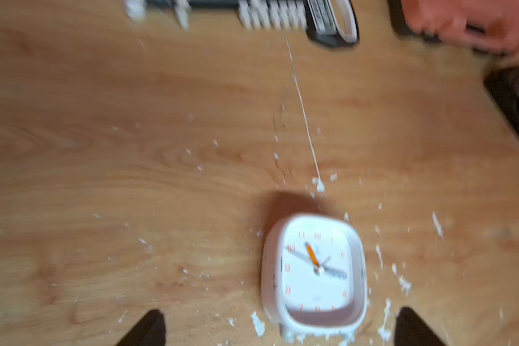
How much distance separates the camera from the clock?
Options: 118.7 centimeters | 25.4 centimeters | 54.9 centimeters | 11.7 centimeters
25.4 centimeters

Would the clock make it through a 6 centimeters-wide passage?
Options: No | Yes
No

